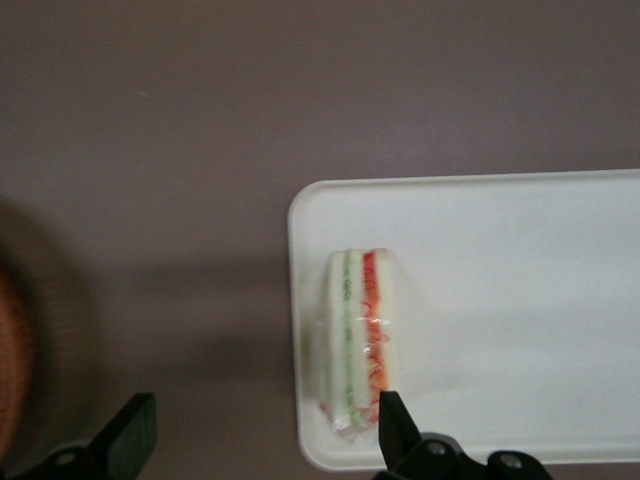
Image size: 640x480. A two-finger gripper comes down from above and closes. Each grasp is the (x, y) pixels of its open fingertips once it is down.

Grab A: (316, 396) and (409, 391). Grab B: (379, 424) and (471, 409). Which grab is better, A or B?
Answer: A

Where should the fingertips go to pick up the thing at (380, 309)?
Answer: [[312, 374], [413, 374]]

